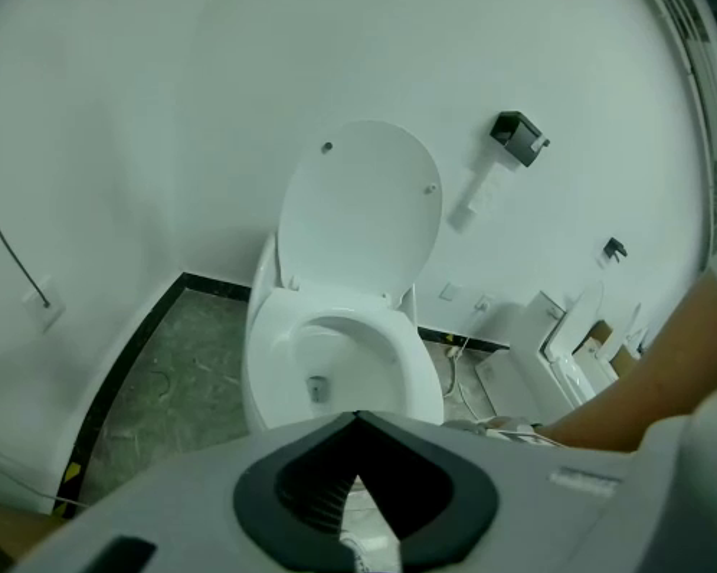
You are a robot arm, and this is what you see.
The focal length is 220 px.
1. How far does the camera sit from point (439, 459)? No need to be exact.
2 in
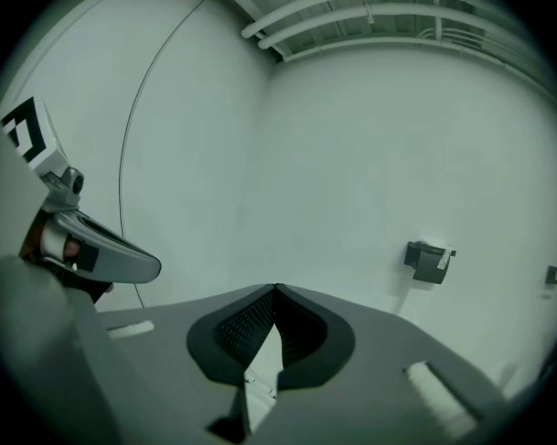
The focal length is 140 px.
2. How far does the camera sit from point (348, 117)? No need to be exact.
24 in
